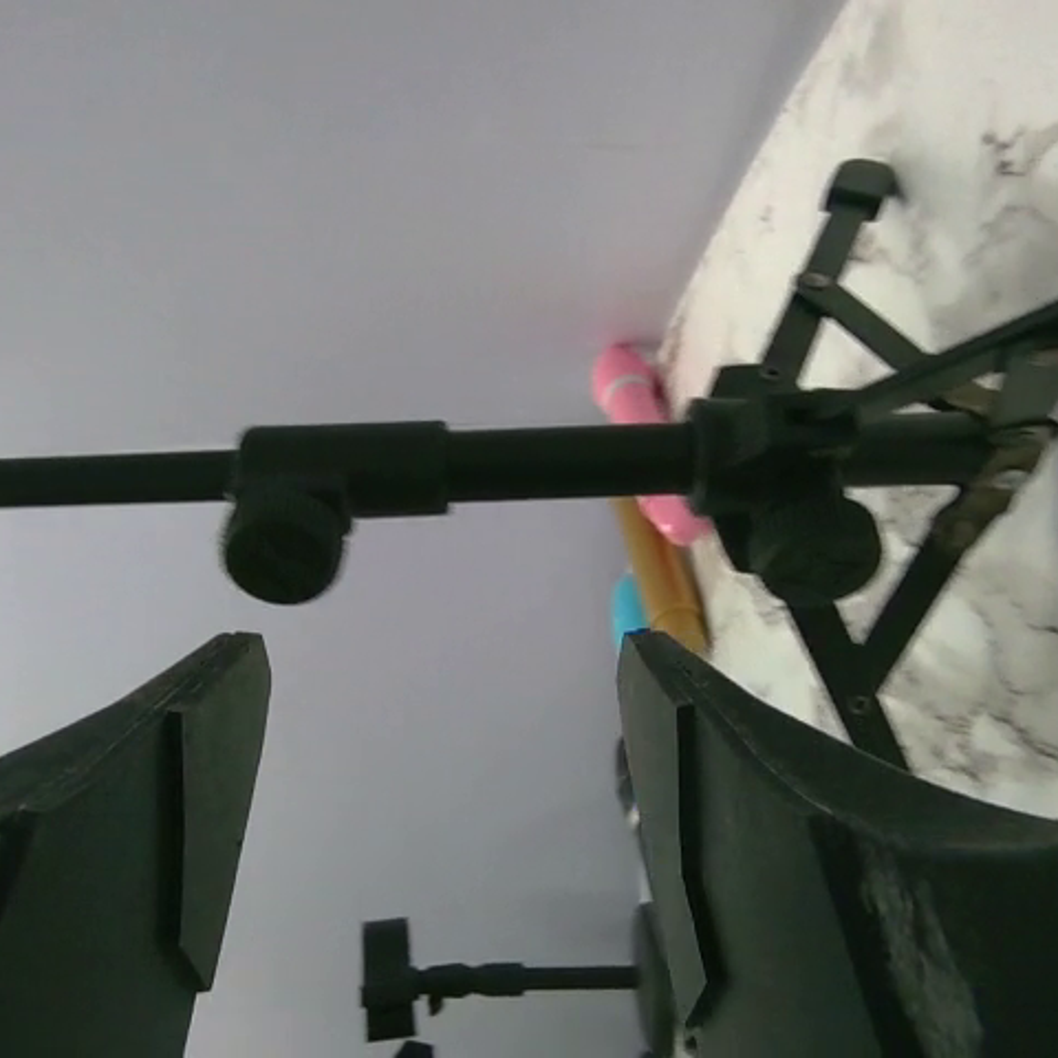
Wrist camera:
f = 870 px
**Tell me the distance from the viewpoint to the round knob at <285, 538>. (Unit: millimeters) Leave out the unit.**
150

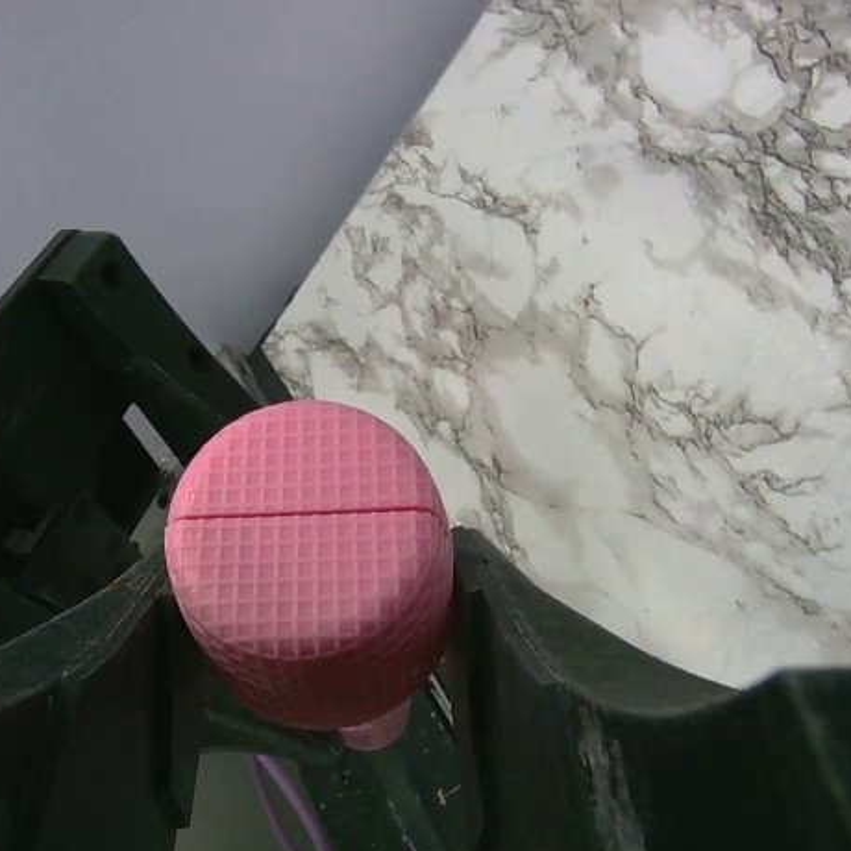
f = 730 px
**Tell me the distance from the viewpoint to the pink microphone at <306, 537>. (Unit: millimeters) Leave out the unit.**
91

